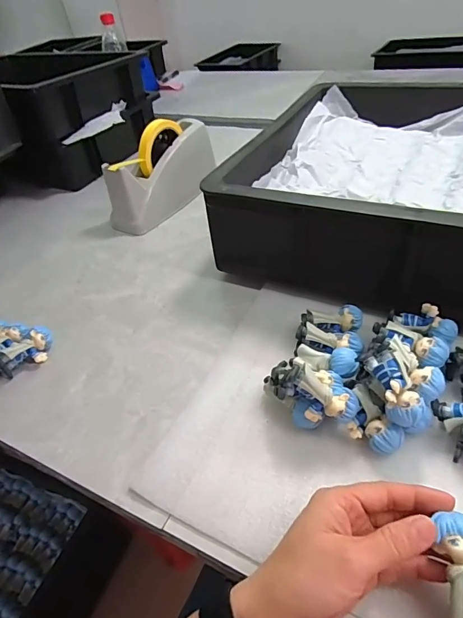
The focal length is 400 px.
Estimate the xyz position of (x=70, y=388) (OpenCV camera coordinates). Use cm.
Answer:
(-16.6, 8.3, 41.2)

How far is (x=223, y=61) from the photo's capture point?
2.28 meters

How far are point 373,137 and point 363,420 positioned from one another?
457mm

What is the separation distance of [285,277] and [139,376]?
19.4cm

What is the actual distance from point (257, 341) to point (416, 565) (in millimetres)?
239

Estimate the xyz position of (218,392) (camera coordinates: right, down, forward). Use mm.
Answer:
(-13, 81, 387)

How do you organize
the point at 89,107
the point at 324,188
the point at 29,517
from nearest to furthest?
1. the point at 324,188
2. the point at 29,517
3. the point at 89,107

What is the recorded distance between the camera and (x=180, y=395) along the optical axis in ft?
1.28

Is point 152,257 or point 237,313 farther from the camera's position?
point 152,257

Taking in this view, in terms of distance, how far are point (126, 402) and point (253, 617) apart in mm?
221

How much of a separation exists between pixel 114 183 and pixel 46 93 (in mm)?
229

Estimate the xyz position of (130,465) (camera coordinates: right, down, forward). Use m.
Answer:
(-0.087, 0.135, 0.343)

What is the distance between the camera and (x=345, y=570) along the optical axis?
0.22 meters

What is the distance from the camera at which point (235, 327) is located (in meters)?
0.45

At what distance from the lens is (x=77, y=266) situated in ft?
1.92

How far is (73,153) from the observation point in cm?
72.2

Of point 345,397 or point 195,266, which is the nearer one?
point 345,397

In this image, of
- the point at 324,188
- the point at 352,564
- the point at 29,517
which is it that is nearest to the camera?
the point at 352,564

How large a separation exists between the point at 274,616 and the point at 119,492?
161 millimetres

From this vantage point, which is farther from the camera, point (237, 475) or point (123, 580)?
point (123, 580)

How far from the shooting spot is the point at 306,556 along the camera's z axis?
0.23 meters

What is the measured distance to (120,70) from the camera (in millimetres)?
774

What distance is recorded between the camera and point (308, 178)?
0.53 metres
